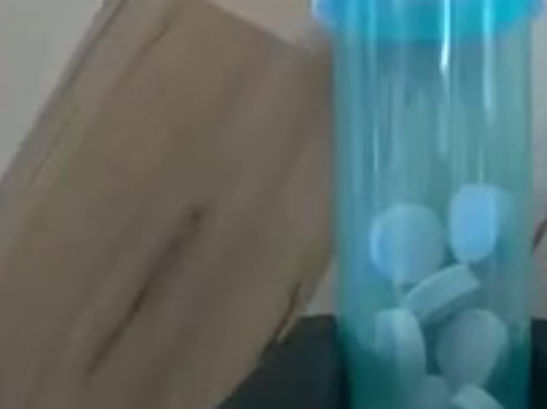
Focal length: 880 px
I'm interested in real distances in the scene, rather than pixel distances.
point-to-point distance the spot at column 427, row 318–the spot at column 127, row 49	5.7 cm
depth reading for the spot at column 30, row 143	12.3 cm
the spot at column 127, row 49 vs the spot at column 427, row 318 closest	The spot at column 427, row 318
the spot at column 106, row 20 vs the spot at column 491, row 130 closest	The spot at column 491, row 130
depth reading for the spot at column 235, row 36	12.1 cm
the spot at column 224, row 294 camera distance	11.7 cm
distance the spot at column 106, row 20 to the spot at column 30, row 143	2.0 cm
